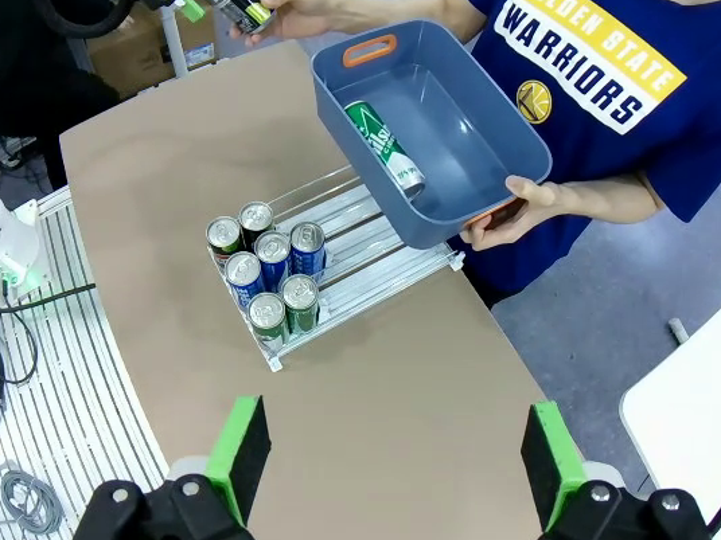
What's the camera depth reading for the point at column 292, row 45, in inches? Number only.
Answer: 41.6
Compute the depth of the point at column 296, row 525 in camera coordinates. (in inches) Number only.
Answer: 26.0
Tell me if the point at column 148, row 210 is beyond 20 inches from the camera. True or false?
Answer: true
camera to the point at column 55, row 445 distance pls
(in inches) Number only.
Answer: 30.8
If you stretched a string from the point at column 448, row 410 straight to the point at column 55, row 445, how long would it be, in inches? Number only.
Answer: 29.8
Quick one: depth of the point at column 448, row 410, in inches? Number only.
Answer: 29.4
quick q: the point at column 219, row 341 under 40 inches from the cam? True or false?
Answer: true
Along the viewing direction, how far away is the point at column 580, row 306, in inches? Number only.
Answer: 72.3
